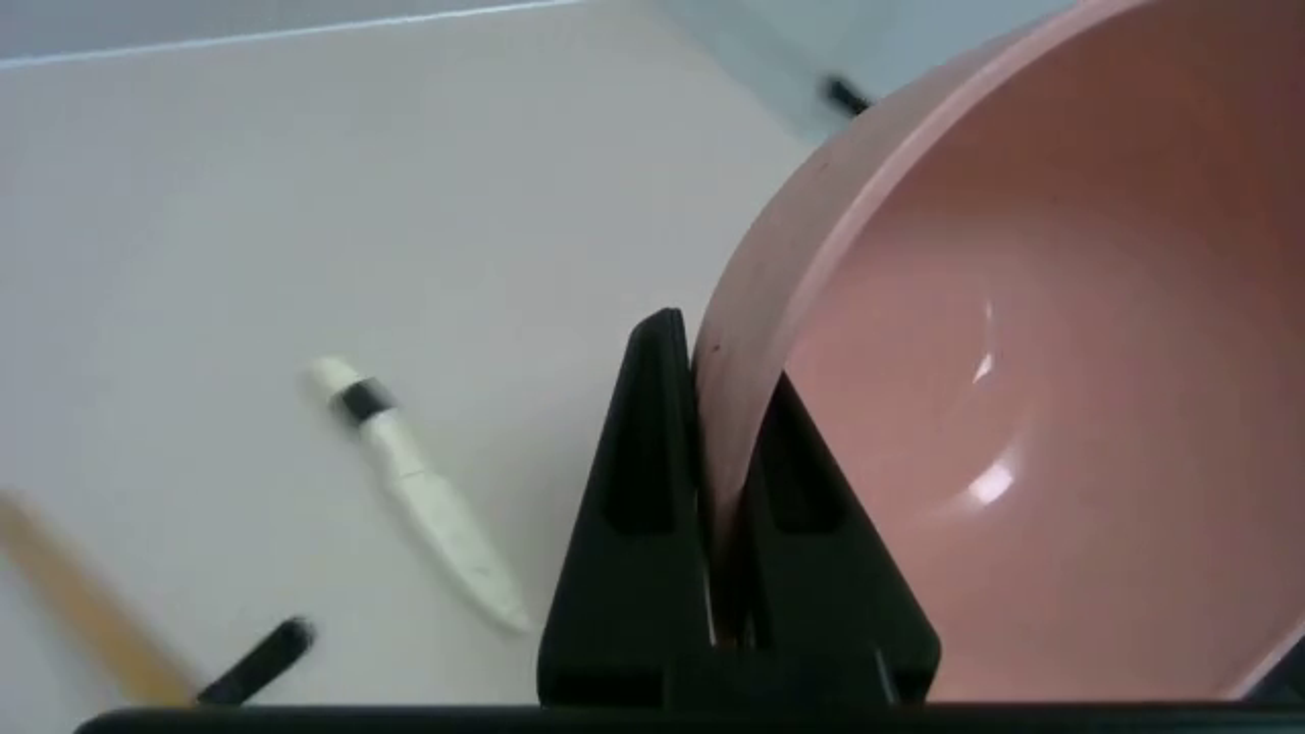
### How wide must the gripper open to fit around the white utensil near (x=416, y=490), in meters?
Approximately 0.030 meters

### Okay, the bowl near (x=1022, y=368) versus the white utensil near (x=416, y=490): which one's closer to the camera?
The bowl

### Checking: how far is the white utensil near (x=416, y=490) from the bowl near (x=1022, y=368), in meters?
Approximately 0.322 meters

